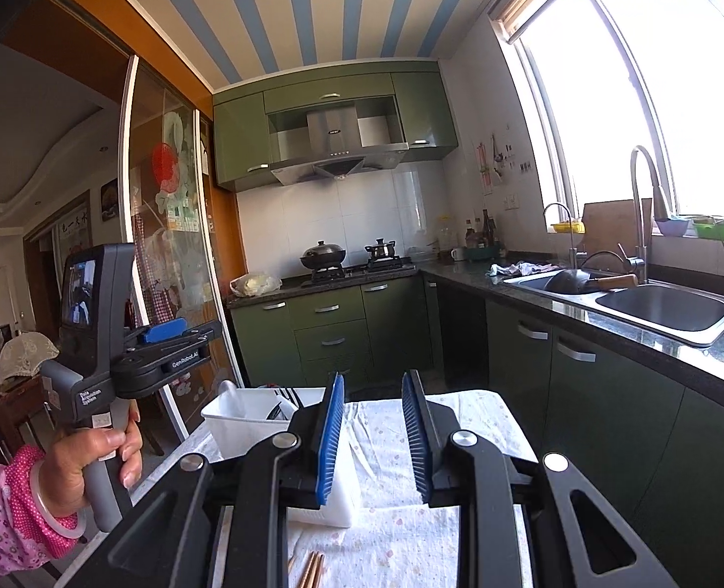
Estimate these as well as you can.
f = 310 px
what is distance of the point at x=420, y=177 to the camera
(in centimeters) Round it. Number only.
237
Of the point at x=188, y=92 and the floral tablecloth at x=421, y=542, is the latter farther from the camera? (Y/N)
N.
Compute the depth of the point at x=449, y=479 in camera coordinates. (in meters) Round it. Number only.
0.07
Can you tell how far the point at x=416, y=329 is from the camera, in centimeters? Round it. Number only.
197
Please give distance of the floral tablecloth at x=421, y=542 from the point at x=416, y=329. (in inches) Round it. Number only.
70
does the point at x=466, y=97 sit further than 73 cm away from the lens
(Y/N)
Y.
